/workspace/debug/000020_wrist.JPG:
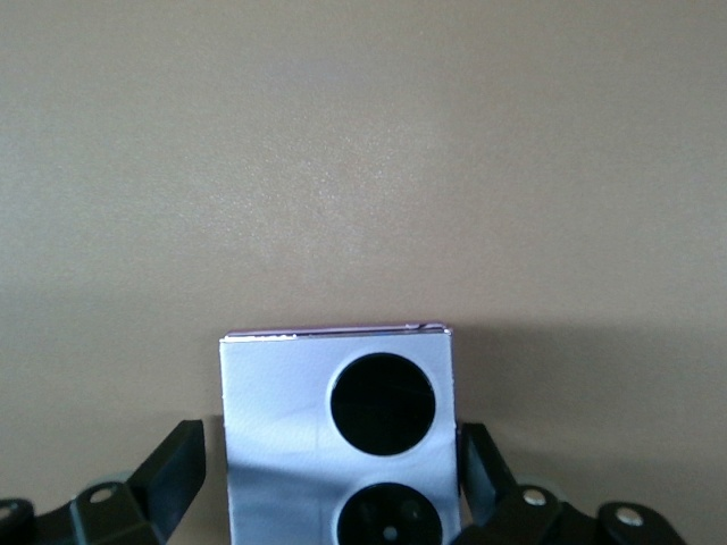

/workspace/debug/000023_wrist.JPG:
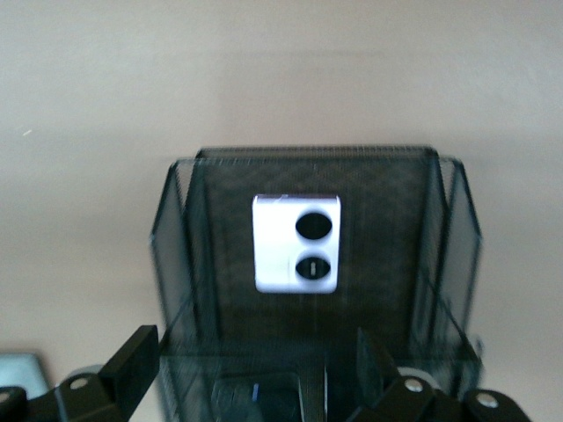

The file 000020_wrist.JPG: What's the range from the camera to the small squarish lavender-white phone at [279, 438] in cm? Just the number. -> 13.1
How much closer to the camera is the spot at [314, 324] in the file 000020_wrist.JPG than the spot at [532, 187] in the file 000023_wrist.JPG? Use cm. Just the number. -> 19.5
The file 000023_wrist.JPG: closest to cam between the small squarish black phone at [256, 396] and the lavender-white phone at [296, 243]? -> small squarish black phone
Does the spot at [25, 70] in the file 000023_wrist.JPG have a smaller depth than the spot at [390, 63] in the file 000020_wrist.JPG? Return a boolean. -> False
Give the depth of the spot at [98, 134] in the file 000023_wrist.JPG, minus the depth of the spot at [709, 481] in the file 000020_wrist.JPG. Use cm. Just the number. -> 21.5
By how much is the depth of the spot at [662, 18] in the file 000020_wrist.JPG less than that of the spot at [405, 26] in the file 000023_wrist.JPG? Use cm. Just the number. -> 16.3
